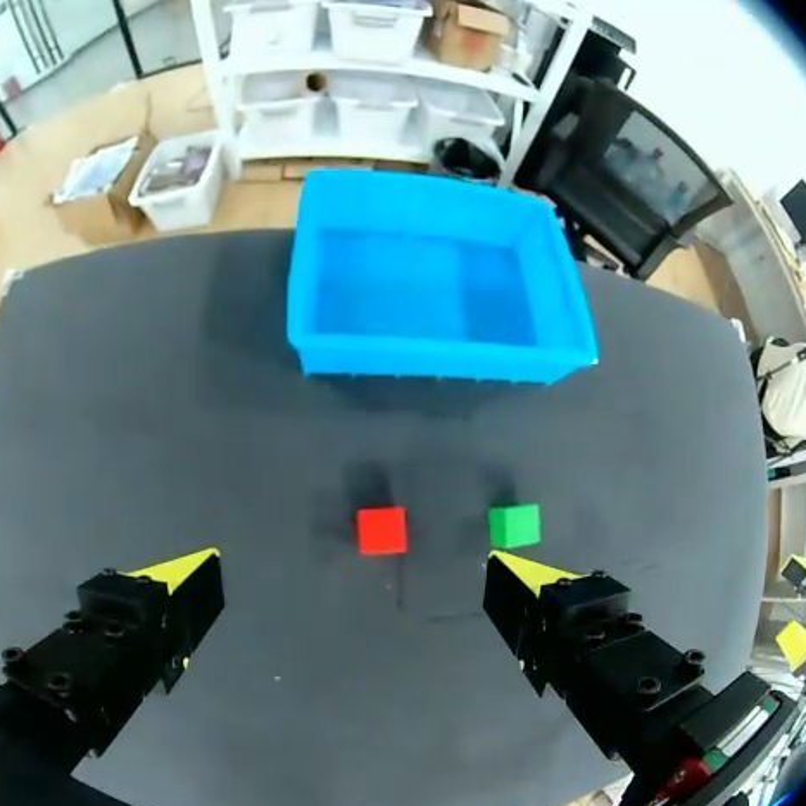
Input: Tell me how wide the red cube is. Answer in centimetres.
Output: 3.2
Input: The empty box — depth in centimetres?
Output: 30.6
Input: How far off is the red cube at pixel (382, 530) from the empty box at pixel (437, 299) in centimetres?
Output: 20.3
